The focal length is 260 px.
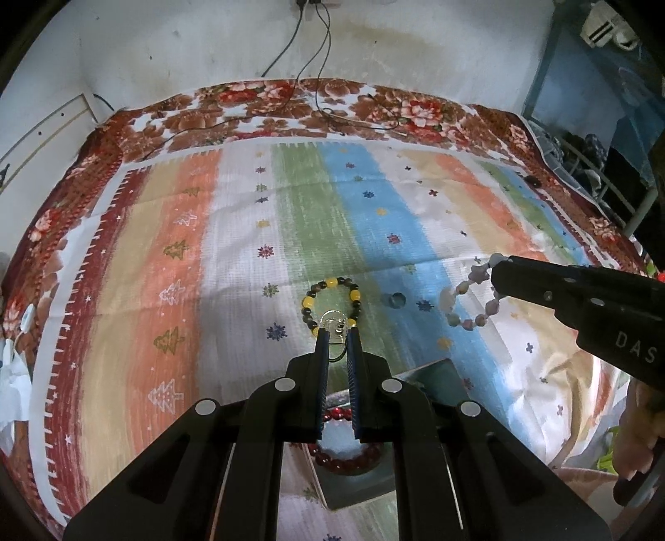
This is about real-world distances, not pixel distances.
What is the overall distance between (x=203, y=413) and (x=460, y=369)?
0.939 feet

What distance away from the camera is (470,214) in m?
0.464

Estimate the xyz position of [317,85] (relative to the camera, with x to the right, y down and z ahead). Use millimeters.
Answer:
(-71, -696, 753)

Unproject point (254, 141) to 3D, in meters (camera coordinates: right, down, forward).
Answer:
(-0.202, -0.324, 0.541)

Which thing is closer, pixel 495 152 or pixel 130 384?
pixel 130 384

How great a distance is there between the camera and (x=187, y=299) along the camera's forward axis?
27.6 centimetres

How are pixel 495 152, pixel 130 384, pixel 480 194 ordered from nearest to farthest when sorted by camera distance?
pixel 130 384 < pixel 480 194 < pixel 495 152

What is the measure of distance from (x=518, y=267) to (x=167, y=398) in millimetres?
314

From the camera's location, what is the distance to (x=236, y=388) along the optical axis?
0.733ft

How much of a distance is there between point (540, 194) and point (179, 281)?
1.042 metres

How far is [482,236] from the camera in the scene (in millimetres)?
429

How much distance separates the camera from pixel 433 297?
0.330m

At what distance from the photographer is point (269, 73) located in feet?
2.377

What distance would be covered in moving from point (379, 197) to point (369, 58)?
0.764 m

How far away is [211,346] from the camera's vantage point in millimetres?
247

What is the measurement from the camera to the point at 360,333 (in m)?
0.286

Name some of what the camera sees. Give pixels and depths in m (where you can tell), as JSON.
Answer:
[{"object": "striped cloth", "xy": [233, 258], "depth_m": 0.324}, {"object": "yellow-and-brown bead bracelet", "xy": [332, 301]}, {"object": "grey organizer tray", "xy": [437, 374], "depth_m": 0.209}, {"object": "red bead bracelet", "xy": [349, 455]}, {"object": "small clear ring", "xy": [395, 300]}, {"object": "pastel star-bead bracelet", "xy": [469, 308]}]

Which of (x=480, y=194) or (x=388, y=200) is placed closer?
(x=388, y=200)
